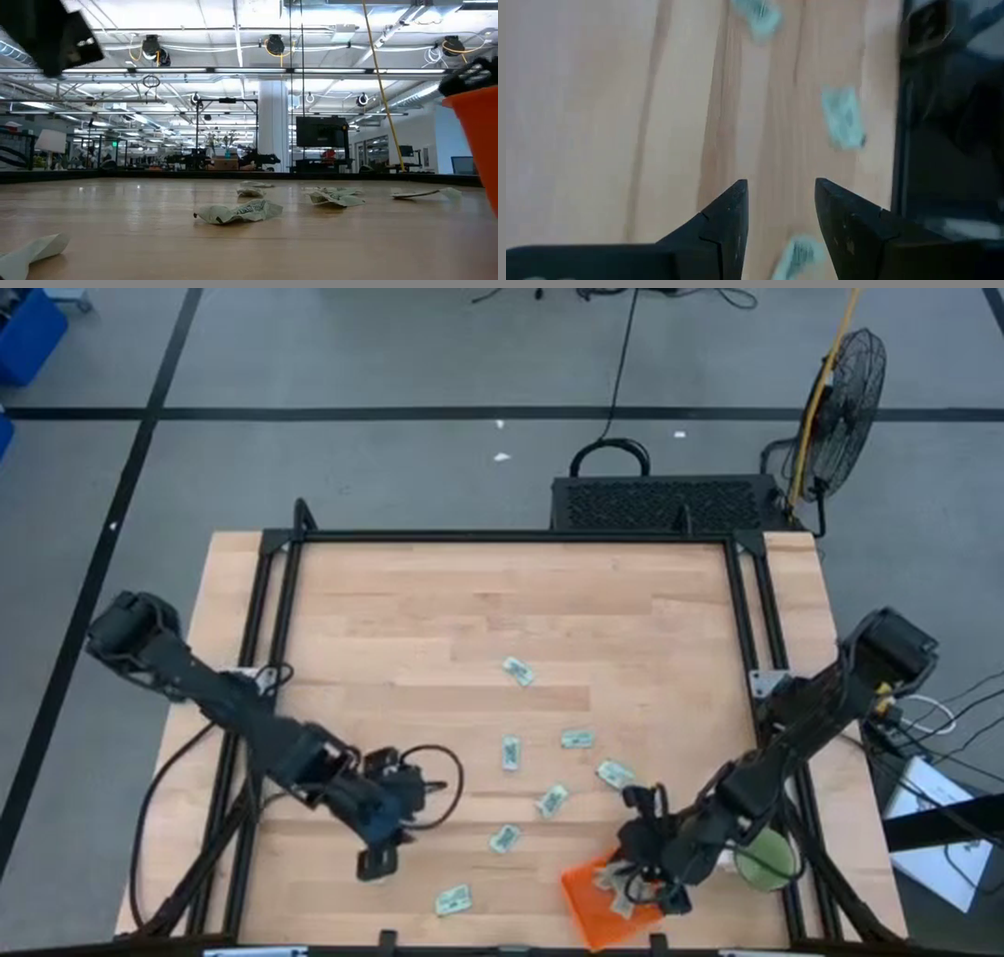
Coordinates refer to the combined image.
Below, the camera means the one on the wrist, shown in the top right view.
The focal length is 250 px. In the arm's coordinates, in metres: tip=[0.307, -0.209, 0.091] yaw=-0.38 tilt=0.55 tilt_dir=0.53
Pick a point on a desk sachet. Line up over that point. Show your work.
Desk sachet: at (798, 255)
Going straight down, the gripper lands at: (726, 175)
Gap right in the image ≈ 0.063 m
Gap up in the image ≈ -0.072 m
Image right, in the arm's axes = (cos(yaw), sin(yaw)) = (cos(-0.38), sin(-0.38)) = (0.929, -0.371)
Image up, in the arm's axes = (-sin(yaw), cos(yaw)) = (0.371, 0.929)
Move = gap right * image right + gap up * image up = 0.063 * (0.929, -0.371) + (-0.072) * (0.371, 0.929) = (0.032, -0.090) m
Target = tip + move = (0.307, -0.209) + (0.032, -0.090) = (0.339, -0.299) m
Length of the move = sqrt(0.032^2 + (-0.090)^2) = 0.096 m
Already lined up (within 0.02 m)? 0.096 >= 0.02, so no
